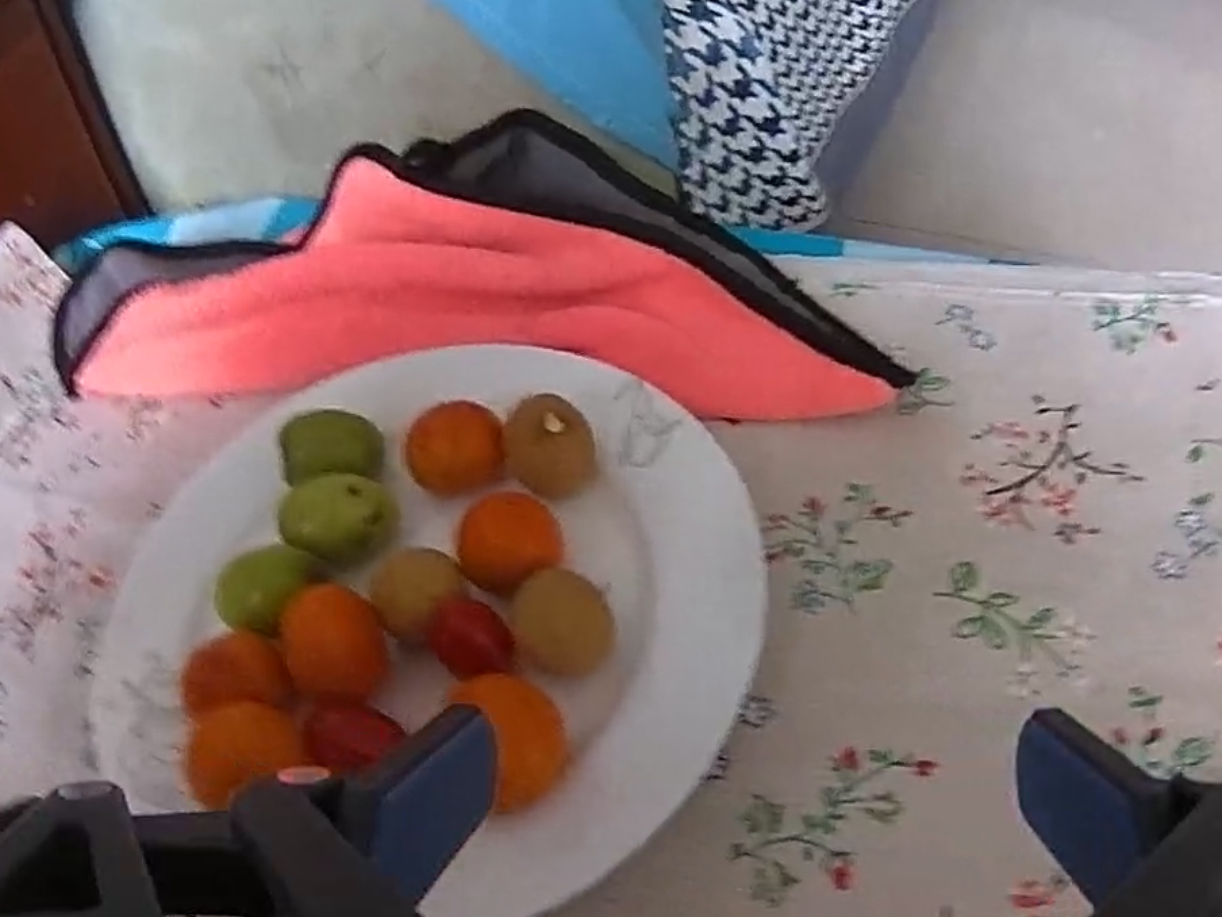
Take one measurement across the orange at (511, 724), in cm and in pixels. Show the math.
Actual size ≈ 3.1 cm
Endpoints: (492, 674), (540, 798)
Size in pixels = √((540 − 492)² + (798 − 674)²) = 133 px
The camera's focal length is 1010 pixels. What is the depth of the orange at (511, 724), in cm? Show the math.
Distance = focal length × actual size / size in pixels = 1010 × 3.1 / 133 = 23.5 cm
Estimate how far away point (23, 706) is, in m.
0.26
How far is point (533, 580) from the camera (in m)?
0.26
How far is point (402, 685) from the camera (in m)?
0.26
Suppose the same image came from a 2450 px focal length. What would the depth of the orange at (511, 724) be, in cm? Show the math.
Distance = focal length × actual size / size in pixels = 2450 × 3.1 / 133 = 57.1 cm
